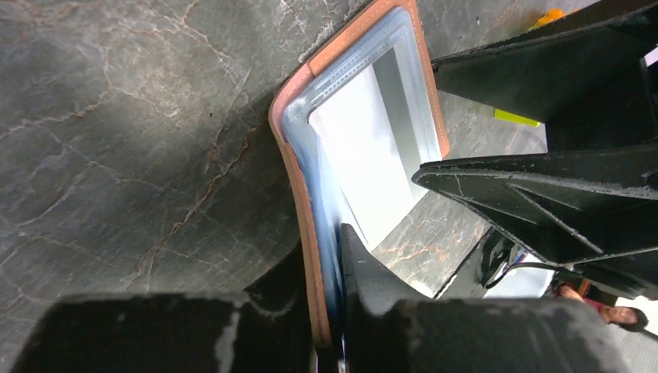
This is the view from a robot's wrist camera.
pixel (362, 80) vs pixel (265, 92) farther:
pixel (362, 80)
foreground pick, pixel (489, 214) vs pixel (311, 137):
pixel (311, 137)
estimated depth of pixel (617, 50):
6 inches
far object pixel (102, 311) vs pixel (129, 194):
pixel (129, 194)
